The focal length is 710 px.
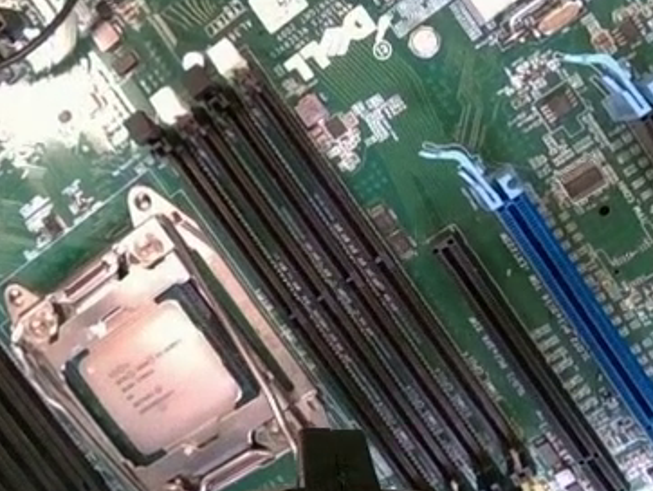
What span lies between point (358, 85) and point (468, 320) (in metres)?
0.075

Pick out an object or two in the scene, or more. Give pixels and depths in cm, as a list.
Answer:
- green motherboard (601, 179): 19.8 cm
- cpu (159, 369): 21.7 cm

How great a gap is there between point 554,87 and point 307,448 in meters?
0.119

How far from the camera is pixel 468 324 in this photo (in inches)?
8.33

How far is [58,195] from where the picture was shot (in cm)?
21.8

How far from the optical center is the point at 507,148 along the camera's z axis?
200 millimetres

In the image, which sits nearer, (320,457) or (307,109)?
(320,457)

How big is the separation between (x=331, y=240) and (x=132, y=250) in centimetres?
6.1

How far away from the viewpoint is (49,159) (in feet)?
0.709

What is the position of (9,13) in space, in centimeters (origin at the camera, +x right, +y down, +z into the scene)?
(-9.3, -6.8, 20.2)

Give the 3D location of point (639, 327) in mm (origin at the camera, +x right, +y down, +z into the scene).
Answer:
(88, 23, 206)

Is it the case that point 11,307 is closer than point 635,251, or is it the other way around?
point 635,251

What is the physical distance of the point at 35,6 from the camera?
20.7 cm

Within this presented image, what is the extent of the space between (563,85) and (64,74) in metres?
0.143

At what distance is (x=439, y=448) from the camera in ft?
0.704

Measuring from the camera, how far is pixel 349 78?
0.200m

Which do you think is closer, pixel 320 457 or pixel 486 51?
pixel 320 457

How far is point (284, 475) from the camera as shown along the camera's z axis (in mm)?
228
